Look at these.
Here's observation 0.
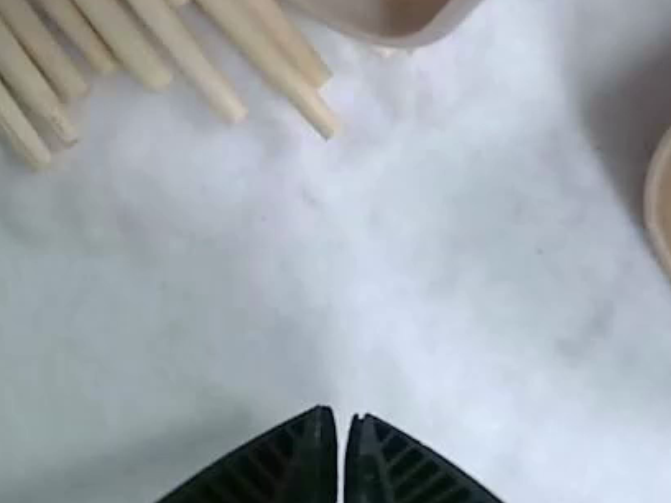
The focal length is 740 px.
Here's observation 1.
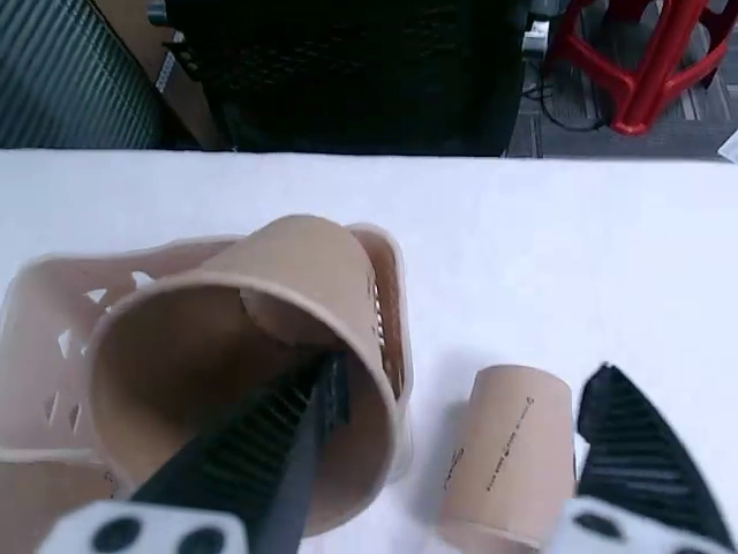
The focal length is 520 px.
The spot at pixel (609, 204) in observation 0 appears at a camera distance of 152 millimeters.
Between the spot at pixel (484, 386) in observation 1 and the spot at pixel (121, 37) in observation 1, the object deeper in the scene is the spot at pixel (121, 37) in observation 1.
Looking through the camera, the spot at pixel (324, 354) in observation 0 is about 135 millimeters away.
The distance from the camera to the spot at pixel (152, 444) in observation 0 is 127 millimeters.
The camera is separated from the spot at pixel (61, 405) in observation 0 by 126 millimeters.
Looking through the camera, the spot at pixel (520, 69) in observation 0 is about 151 millimeters away.
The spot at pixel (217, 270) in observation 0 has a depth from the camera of 134 millimeters.
